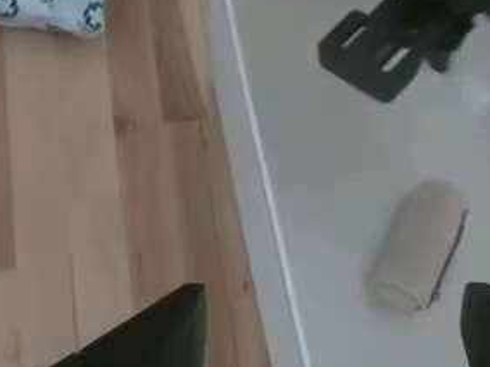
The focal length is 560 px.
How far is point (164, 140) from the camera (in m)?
0.503
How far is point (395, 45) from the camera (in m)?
0.324
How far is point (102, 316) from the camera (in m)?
0.452
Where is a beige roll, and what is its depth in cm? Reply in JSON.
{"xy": [430, 214], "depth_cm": 48.3}
